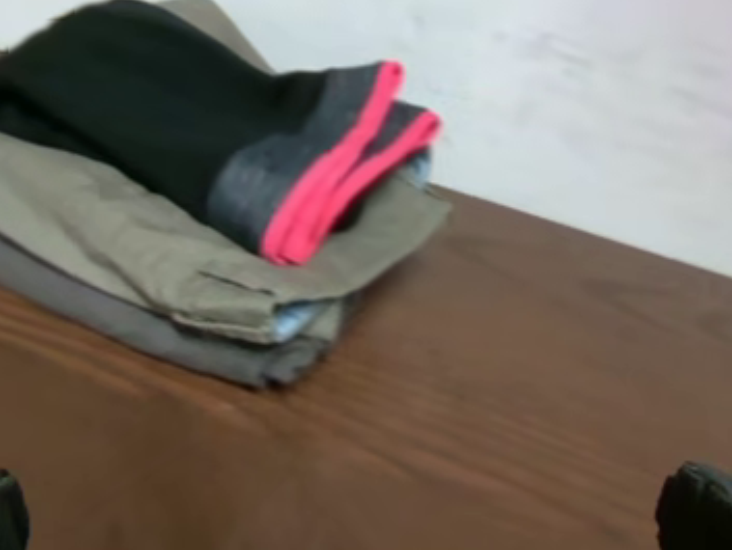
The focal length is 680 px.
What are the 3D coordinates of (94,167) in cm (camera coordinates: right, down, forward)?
(-14.4, -5.7, 35.2)

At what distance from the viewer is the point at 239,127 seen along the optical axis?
39.2cm

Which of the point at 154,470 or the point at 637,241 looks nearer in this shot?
the point at 154,470

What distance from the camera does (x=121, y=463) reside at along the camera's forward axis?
0.952 ft

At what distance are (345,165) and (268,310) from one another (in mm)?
119

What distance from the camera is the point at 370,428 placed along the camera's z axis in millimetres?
351

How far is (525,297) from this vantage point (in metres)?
0.505

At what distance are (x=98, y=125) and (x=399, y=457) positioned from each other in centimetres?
23.5

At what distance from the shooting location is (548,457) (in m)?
0.370

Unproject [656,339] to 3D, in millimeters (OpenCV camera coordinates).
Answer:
(217, 48, 510)

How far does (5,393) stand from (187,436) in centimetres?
8.5

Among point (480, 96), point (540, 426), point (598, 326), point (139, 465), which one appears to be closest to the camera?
point (139, 465)

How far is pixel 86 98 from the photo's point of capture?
36.6 cm

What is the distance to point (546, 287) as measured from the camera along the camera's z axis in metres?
0.527

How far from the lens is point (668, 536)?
97 mm

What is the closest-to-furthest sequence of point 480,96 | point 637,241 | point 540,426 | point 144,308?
point 144,308 < point 540,426 < point 480,96 < point 637,241

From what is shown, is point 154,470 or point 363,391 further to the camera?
point 363,391

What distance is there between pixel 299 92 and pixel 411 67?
16.3 cm

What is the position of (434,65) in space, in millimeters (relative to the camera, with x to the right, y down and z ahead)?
(58, -178, 571)

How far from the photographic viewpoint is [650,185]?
1.987 ft

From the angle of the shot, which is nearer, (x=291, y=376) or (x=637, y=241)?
(x=291, y=376)

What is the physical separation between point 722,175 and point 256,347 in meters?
0.471

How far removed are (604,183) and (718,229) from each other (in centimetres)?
11.5
